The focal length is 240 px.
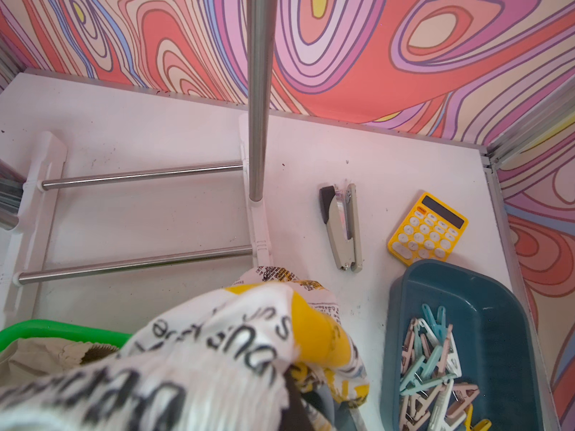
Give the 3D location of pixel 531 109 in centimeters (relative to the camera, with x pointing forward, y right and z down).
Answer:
(53.5, 46.7, -19.2)

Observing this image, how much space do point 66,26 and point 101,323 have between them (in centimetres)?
59.1

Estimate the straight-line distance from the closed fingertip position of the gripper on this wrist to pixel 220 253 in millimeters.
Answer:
317

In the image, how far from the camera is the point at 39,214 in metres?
0.364

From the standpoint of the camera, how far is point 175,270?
1.284 ft

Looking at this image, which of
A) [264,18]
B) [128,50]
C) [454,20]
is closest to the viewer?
[264,18]

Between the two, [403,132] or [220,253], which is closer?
[220,253]

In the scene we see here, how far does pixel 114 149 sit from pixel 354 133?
531 millimetres

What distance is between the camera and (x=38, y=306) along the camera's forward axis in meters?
0.336

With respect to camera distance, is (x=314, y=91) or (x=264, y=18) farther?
(x=314, y=91)

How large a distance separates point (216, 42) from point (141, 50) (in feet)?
0.599

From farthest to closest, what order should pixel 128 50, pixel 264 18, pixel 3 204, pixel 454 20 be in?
pixel 128 50 > pixel 454 20 > pixel 3 204 > pixel 264 18

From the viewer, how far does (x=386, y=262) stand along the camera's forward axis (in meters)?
0.452

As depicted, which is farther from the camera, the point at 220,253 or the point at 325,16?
the point at 325,16

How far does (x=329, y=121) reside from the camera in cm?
59.1

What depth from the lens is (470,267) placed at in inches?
18.53

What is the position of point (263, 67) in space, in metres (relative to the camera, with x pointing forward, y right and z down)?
(0.218, -0.024, -0.125)

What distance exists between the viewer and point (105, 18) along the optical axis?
45.3 centimetres

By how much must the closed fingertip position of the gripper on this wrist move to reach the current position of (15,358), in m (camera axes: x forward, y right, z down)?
(0.133, -0.286, 0.096)

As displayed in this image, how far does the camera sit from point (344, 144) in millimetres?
556

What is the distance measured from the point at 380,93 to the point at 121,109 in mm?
583

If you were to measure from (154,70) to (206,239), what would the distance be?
0.417m

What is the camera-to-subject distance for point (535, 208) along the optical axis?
0.520 metres

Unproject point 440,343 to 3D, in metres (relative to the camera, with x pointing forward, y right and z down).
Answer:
(0.395, 0.224, 0.179)

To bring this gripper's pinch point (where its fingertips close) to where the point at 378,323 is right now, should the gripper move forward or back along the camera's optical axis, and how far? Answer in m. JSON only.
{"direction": "forward", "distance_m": 0.313}

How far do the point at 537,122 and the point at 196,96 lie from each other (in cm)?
71.5

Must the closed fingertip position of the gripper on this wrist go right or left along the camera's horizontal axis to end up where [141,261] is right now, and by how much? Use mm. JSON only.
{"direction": "left", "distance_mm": 233}
